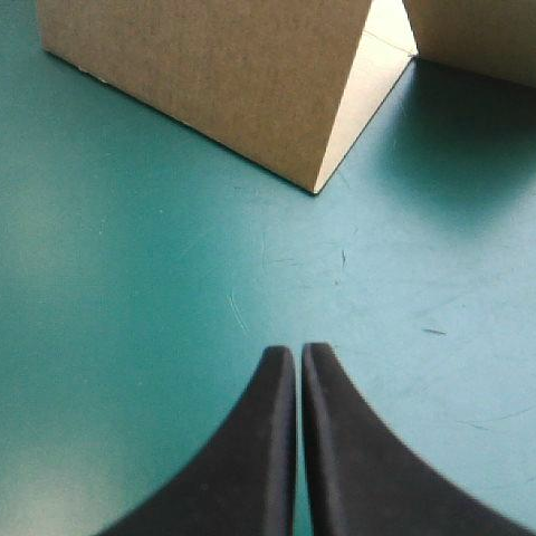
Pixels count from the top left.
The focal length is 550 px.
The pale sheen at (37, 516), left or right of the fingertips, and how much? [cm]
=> left: 9.7 centimetres
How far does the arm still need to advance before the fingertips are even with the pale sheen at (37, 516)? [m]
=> 0.060 metres
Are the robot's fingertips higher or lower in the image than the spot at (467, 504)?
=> higher
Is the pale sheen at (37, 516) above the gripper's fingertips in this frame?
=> no
